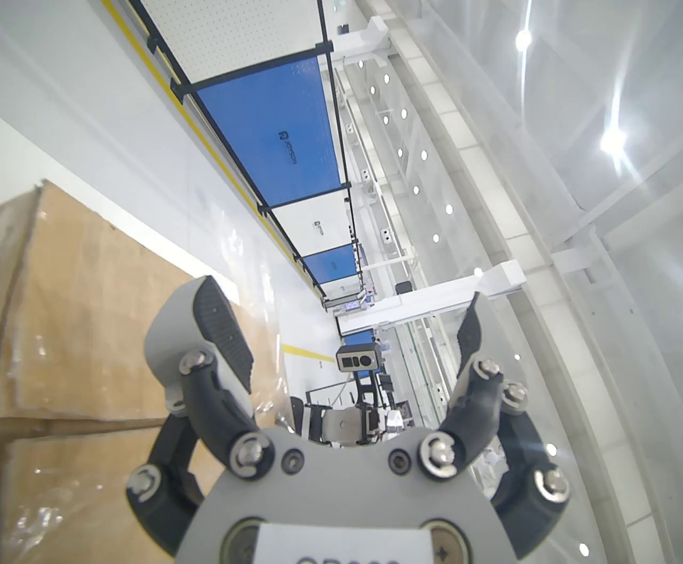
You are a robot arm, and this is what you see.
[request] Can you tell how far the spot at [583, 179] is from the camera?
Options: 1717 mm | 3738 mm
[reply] 3738 mm
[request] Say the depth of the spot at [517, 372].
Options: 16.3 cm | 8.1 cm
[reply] 8.1 cm
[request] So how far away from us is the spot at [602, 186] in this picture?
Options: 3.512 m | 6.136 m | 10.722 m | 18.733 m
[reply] 3.512 m
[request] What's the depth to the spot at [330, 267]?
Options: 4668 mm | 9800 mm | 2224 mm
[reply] 4668 mm
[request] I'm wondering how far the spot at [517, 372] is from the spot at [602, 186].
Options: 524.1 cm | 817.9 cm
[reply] 524.1 cm
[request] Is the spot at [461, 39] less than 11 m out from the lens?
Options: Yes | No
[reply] Yes
